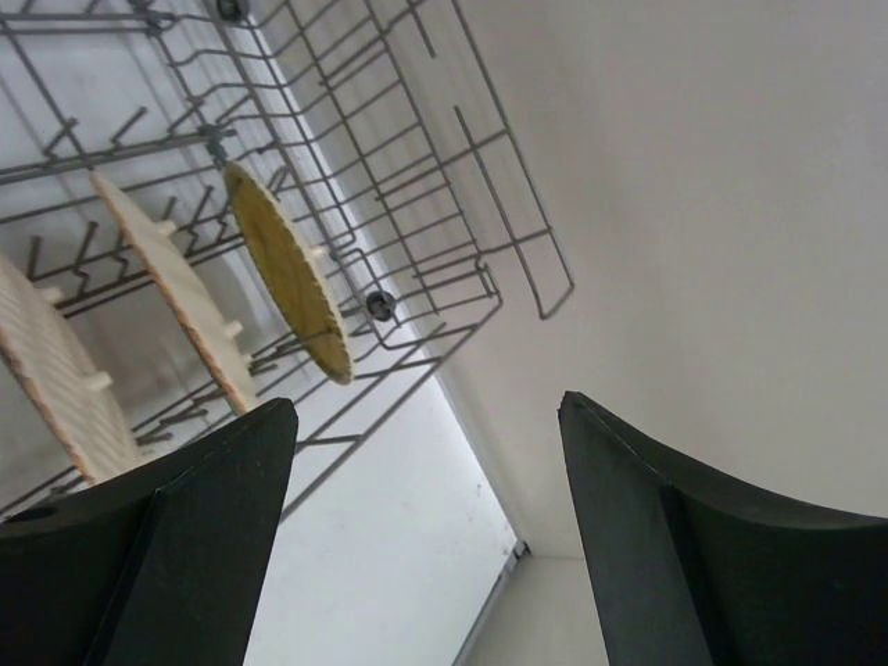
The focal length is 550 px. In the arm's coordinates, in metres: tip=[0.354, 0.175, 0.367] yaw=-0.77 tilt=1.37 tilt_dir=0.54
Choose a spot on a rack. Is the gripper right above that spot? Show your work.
Rack: at (362, 107)
Where the gripper would land: (27, 488)
Error right in the picture ≈ 0.155 m
Error up in the picture ≈ 0.351 m
Picture right, in the arm's axes = (cos(yaw), sin(yaw)) = (cos(-0.77), sin(-0.77)) = (0.718, -0.696)
Picture up, in the arm's axes = (-sin(yaw), cos(yaw)) = (0.696, 0.718)
Move = error right · picture right + error up · picture up = 0.155 · (0.718, -0.696) + 0.351 · (0.696, 0.718) = (0.356, 0.144) m
Goal = tip + move = (0.354, 0.175) + (0.356, 0.144) = (0.710, 0.319) m
Length of the move = √(0.356² + 0.144²) = 0.384 m
Lined up (within 0.02 m)? 0.384 ≥ 0.02, so no
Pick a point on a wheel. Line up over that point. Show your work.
Wheel: at (380, 304)
Where the gripper would land: (27, 488)
Error right in the picture ≈ 0.263 m
Error up in the picture ≈ 0.207 m
Picture right, in the arm's axes = (cos(yaw), sin(yaw)) = (cos(-0.77), sin(-0.77)) = (0.718, -0.696)
Picture up, in the arm's axes = (-sin(yaw), cos(yaw)) = (0.696, 0.718)
Move = error right · picture right + error up · picture up = 0.263 · (0.718, -0.696) + 0.207 · (0.696, 0.718) = (0.333, -0.034) m
Goal = tip + move = (0.354, 0.175) + (0.333, -0.034) = (0.687, 0.141) m
Length of the move = √(0.333² + (-0.034)²) = 0.335 m
Already lined up (within 0.02 m)? 0.335 ≥ 0.02, so no
